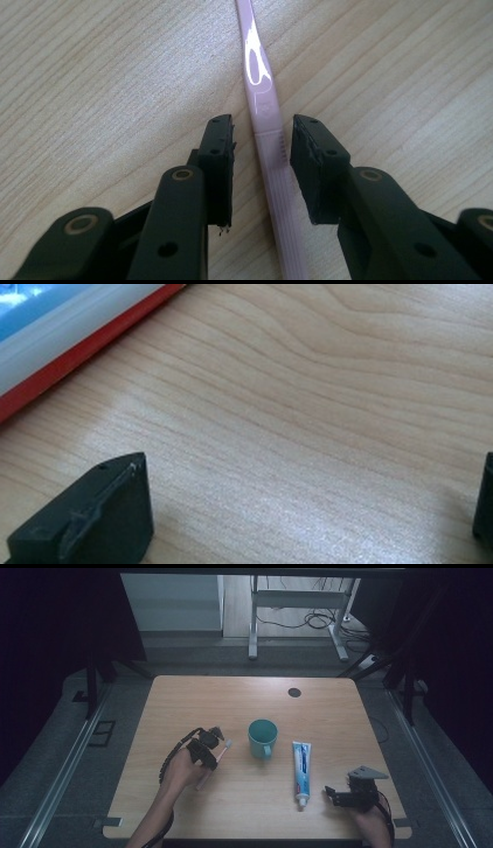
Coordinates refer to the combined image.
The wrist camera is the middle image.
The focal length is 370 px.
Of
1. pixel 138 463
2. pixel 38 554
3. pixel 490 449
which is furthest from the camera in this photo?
pixel 490 449

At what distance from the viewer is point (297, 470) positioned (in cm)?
10.8

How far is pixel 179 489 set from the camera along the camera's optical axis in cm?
10.9

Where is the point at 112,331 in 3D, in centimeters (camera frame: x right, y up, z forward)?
(-4.4, 3.0, 12.9)

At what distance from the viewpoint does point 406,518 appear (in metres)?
0.10

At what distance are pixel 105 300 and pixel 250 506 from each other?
7.8cm

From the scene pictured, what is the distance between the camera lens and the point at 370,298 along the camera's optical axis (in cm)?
14.3

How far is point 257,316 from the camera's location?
0.14 metres

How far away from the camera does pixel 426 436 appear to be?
0.11 meters

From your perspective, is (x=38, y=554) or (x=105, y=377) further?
(x=105, y=377)

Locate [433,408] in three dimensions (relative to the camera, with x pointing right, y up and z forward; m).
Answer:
(0.060, 0.005, 0.115)

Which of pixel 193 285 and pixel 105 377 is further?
pixel 193 285

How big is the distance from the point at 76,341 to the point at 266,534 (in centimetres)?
8.1

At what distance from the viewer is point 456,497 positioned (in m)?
0.10

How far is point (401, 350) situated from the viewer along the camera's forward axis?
128 mm

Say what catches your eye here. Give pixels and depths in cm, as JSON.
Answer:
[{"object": "tube", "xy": [26, 313], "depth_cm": 11.0}]

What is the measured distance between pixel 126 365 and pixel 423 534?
4.29 inches

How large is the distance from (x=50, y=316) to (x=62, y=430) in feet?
0.11
